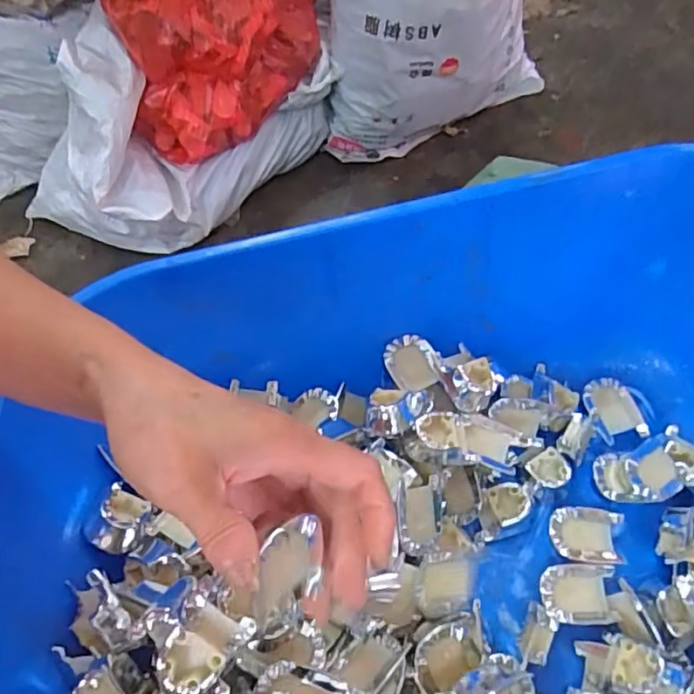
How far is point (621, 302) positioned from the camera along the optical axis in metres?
0.518

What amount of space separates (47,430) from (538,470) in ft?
1.199

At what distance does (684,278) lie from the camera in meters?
0.496

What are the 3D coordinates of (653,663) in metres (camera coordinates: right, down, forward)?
(0.196, 0.204, 0.389)

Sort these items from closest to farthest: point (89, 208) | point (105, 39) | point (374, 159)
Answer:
point (105, 39) < point (89, 208) < point (374, 159)

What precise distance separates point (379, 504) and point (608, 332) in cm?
36.4

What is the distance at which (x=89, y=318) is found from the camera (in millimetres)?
268

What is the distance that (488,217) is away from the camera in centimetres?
45.2

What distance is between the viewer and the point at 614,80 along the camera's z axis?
142.6 cm

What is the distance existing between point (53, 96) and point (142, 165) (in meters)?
0.217

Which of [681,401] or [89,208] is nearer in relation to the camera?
[681,401]

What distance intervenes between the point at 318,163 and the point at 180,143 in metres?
0.316

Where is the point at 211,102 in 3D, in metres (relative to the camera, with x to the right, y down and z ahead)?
(-0.238, -0.423, 1.058)

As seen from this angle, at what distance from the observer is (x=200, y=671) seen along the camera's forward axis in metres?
0.297

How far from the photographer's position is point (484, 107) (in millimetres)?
1341

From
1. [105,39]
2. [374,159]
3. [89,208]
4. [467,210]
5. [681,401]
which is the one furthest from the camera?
[374,159]

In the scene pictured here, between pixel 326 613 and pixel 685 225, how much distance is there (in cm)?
39.6

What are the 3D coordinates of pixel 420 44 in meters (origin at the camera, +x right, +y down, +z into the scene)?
(0.126, -0.532, 1.087)

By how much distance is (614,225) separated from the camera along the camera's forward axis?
1.578 feet

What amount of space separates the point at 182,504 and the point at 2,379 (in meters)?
0.113

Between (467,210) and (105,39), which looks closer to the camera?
(467,210)

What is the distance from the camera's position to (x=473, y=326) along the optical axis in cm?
50.6

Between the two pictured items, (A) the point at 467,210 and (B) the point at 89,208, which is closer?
(A) the point at 467,210
